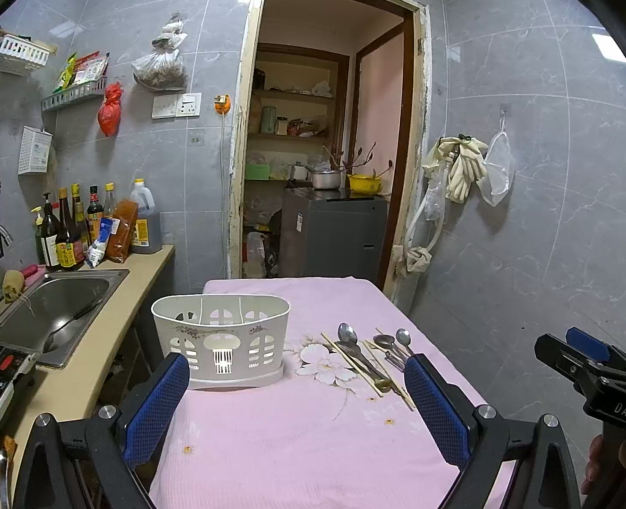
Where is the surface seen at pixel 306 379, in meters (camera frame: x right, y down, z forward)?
(-0.008, 0.196, 0.385)

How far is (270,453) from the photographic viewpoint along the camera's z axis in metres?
0.250

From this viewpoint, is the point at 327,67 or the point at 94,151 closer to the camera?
the point at 94,151

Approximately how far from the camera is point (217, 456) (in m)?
0.231

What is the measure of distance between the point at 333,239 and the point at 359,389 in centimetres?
111.3

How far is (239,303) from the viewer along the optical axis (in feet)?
1.225

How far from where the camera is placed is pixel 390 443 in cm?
27.5

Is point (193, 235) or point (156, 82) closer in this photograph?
point (156, 82)

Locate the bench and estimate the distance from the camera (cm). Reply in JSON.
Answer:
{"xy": [301, 455], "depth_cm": 25.3}

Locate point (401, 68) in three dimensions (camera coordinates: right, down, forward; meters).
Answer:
(0.544, -1.131, 1.244)

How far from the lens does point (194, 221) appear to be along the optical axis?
2.875ft

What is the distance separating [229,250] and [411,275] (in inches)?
29.52

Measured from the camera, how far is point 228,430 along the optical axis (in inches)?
10.73

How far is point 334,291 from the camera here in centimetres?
68.4

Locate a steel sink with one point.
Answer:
(58, 308)

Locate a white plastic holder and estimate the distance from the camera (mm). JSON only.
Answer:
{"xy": [220, 338], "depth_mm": 307}

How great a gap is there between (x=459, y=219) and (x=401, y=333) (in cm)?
66.0

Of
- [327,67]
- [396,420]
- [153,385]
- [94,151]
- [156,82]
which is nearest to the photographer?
[153,385]

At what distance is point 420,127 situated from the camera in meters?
0.973

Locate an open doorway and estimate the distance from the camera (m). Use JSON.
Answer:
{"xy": [327, 144], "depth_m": 2.172}

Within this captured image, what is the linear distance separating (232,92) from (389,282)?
3.436ft
